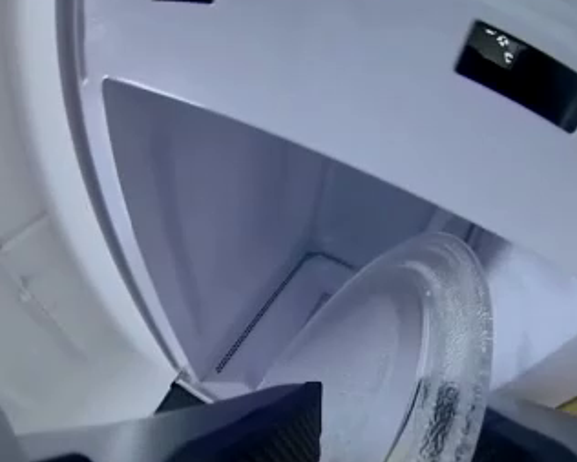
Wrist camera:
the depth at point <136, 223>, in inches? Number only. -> 5.8
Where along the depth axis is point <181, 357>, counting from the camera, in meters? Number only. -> 0.244
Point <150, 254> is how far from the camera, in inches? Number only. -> 6.6
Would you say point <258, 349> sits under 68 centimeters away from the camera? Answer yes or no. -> yes
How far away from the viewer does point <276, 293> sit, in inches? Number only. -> 15.2
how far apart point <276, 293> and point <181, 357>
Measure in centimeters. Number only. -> 16.6
